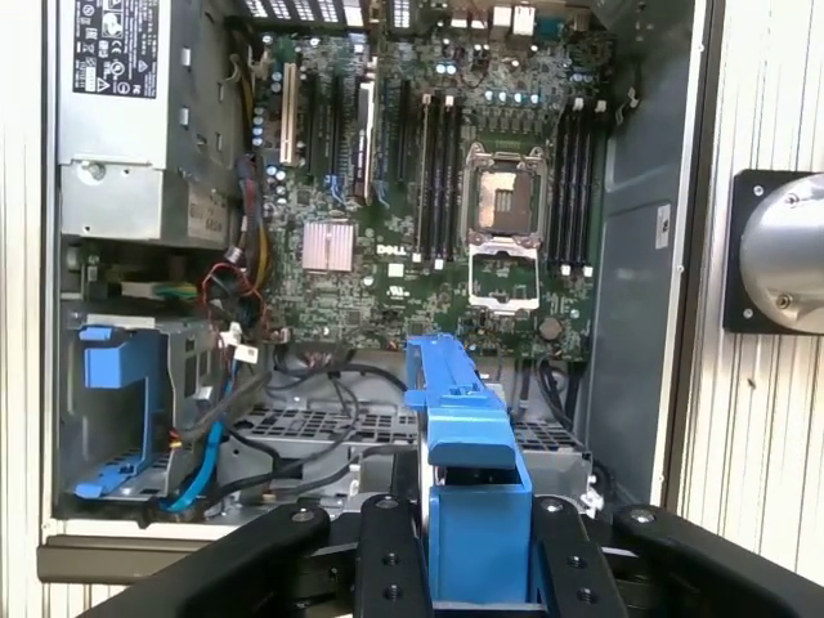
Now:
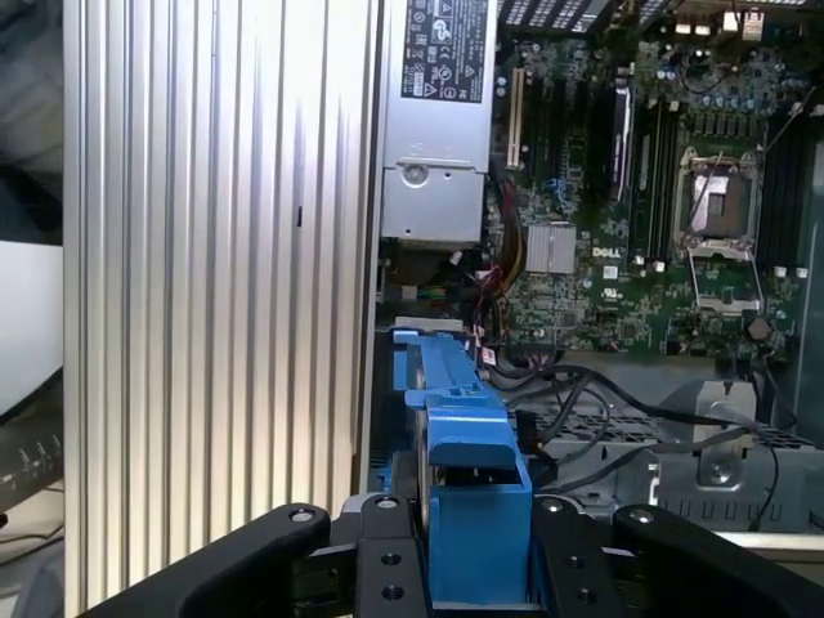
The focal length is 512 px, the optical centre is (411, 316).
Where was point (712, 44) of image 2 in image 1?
[496, 38]
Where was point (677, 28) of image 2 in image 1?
[453, 22]
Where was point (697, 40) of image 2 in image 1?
[478, 34]
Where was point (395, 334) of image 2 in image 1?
[87, 331]
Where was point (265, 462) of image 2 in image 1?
hidden
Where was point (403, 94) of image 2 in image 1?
[75, 89]
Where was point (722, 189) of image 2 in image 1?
[510, 186]
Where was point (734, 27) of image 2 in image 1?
[506, 21]
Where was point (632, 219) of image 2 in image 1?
[417, 216]
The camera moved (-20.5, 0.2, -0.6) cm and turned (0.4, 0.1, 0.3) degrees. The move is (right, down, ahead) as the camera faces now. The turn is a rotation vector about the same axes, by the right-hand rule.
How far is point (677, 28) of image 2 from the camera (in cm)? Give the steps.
Same point in image 1: (453, 22)
Lens distortion: small
With the camera's turn undone = (453, 22) rotated by (-0.4, -0.1, -0.3) degrees = (450, 27)
Disparity in x = 450 - 677 = -227 px
Pixels from centre = 450 - 411 = 39 px
Depth = (focal length · move right - pixels from centre · move ahead) / disparity = (512 · (-20.5) - 39 · (-0.6)) / (-227) = (-10496 - (-23.4)) / (-227) = -10472.6 / (-227) = 46.1 cm
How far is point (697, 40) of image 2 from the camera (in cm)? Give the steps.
Same point in image 1: (478, 34)
Lens distortion: small
With the camera's turn undone = (478, 34) rotated by (-0.4, -0.1, -0.3) degrees = (475, 38)
Disparity in x = 475 - 697 = -222 px
Pixels from centre = 475 - 411 = 64 px
Depth = (focal length · move right - pixels from centre · move ahead) / disparity = (512 · (-20.5) - 64 · (-0.6)) / (-222) = (-10496 - (-38.4)) / (-222) = -10457.6 / (-222) = 47.1 cm
